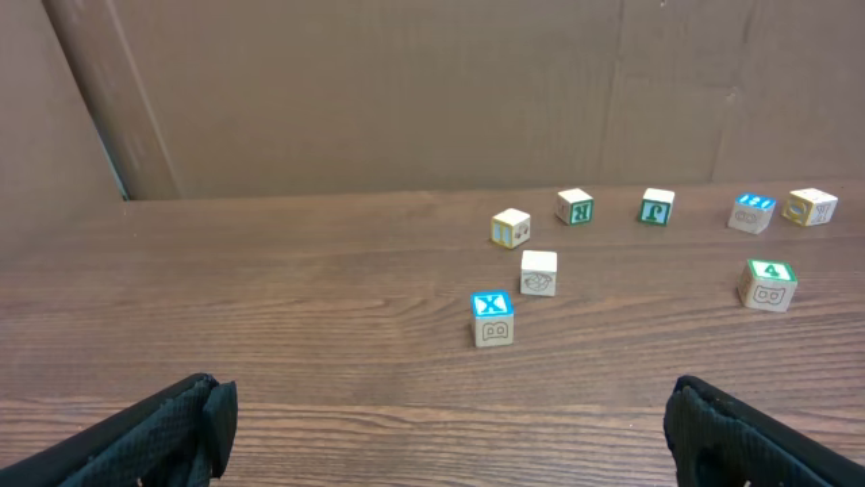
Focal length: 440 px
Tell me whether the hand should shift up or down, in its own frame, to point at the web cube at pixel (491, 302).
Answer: down
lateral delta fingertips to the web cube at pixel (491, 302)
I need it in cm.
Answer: right by 5 cm
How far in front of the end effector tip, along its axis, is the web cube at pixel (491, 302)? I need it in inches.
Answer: approx. 9 in
